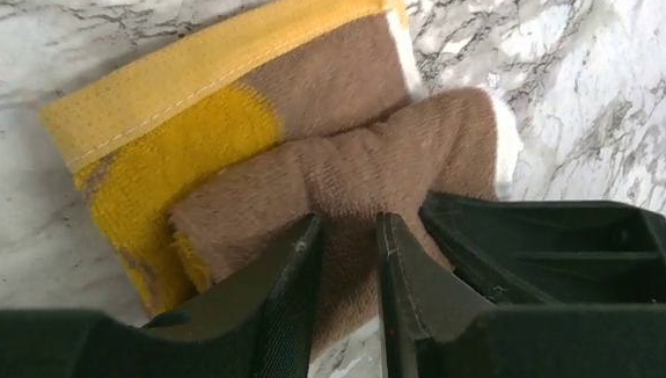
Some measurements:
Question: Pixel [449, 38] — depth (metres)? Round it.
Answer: 0.22 m

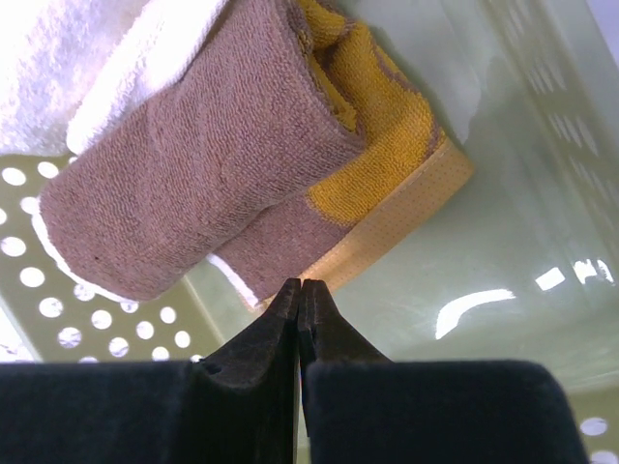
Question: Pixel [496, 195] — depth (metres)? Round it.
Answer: 0.15 m

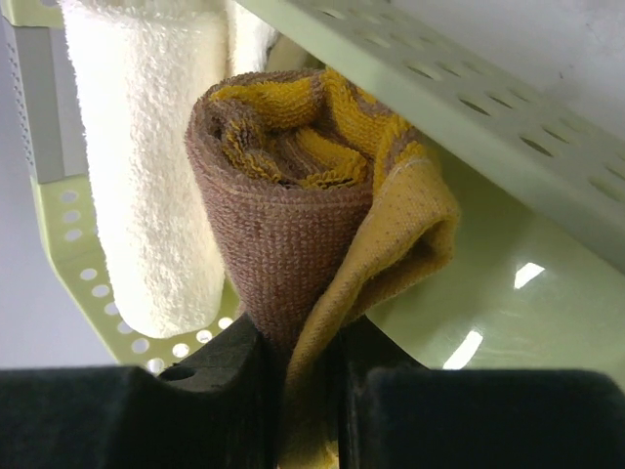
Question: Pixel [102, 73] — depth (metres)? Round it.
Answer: 0.15 m

